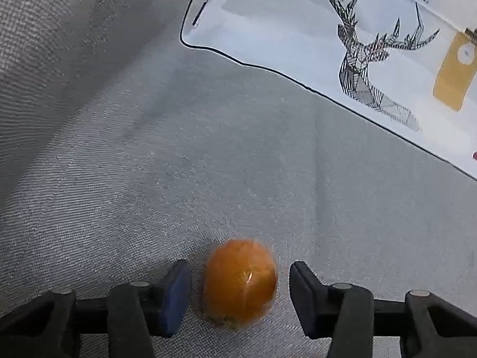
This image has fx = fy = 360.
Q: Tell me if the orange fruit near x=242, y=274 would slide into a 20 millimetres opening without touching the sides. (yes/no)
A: No
